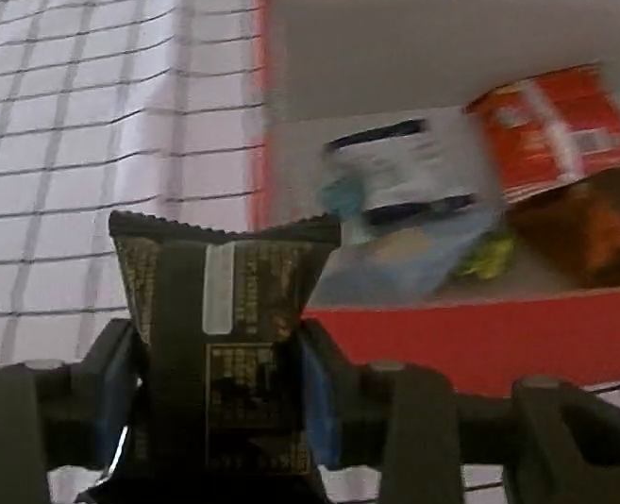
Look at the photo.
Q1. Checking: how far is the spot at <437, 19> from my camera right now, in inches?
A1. 15.3 in.

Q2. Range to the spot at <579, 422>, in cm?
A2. 8.3 cm.

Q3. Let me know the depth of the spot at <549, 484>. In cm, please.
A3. 7.1 cm.

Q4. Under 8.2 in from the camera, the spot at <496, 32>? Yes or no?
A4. No.

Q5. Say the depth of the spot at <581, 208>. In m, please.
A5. 0.325 m.

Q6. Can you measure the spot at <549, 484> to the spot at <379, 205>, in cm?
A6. 30.5 cm.

